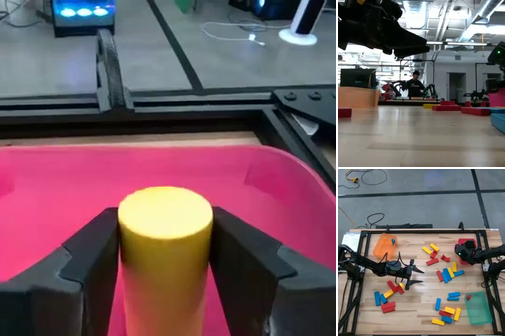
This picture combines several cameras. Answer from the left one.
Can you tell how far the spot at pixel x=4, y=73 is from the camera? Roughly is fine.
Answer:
6 ft
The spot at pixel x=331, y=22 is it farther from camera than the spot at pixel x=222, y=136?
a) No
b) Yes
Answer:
b
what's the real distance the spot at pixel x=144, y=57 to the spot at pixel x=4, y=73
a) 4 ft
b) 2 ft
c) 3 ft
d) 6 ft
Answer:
c
